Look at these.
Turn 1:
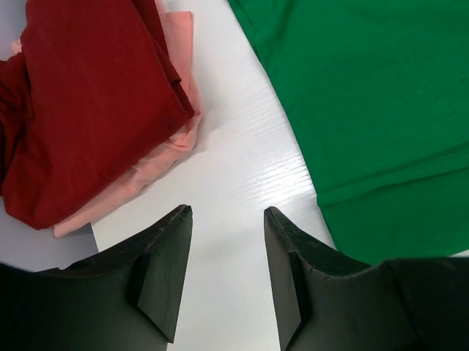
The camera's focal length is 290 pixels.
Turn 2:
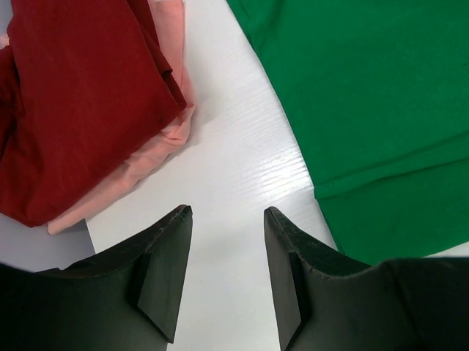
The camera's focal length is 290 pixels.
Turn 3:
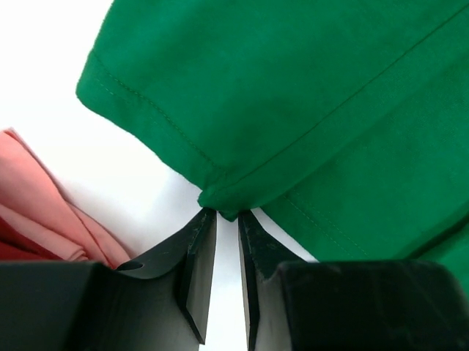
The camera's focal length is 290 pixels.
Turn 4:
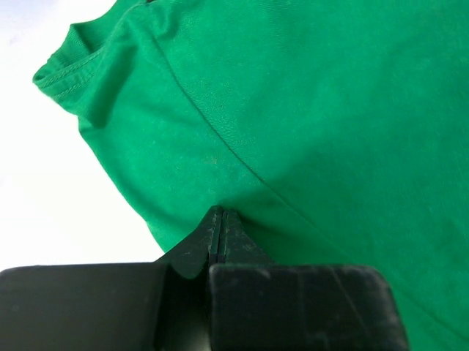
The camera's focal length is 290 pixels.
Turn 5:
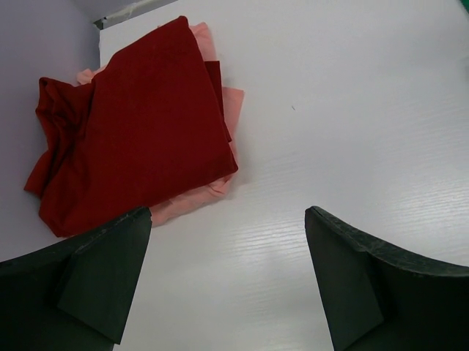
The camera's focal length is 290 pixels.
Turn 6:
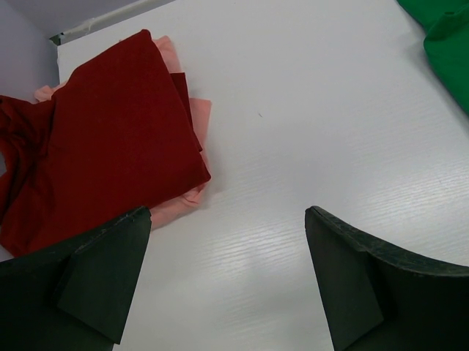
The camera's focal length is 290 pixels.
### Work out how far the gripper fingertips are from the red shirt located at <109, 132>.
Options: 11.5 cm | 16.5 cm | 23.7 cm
23.7 cm

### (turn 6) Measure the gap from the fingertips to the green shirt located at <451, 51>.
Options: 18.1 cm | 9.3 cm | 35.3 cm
35.3 cm

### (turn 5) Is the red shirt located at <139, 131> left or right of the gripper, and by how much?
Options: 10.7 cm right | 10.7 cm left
10.7 cm left

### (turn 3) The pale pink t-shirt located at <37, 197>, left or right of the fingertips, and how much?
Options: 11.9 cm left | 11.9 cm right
11.9 cm left

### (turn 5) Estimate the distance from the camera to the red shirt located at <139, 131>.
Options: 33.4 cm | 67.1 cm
33.4 cm

